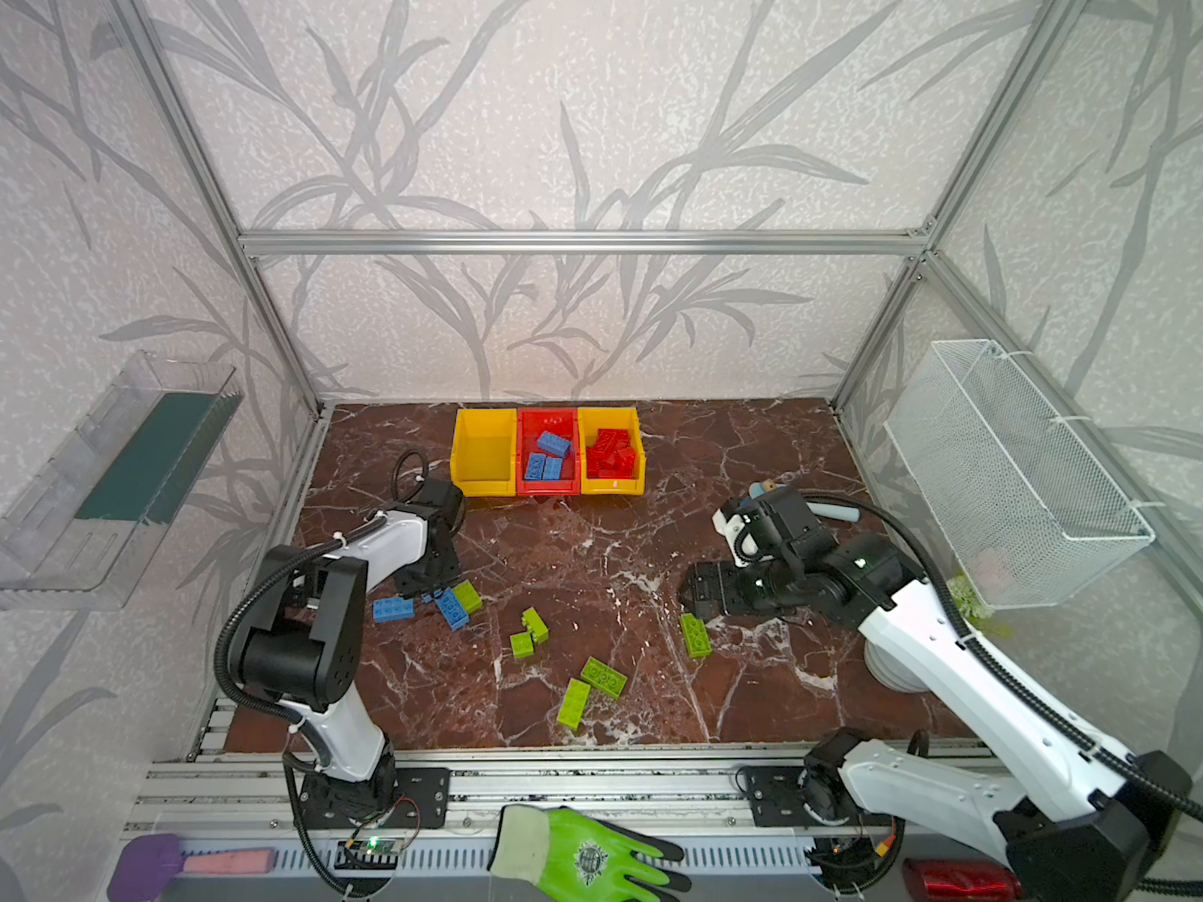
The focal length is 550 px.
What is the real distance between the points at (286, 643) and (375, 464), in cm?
67.1
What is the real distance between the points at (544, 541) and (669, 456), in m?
0.33
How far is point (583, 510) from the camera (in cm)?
105.5
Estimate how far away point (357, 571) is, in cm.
49.4
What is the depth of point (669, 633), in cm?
90.2
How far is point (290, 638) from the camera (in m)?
0.48
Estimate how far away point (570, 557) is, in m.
0.99
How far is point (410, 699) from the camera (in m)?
0.84
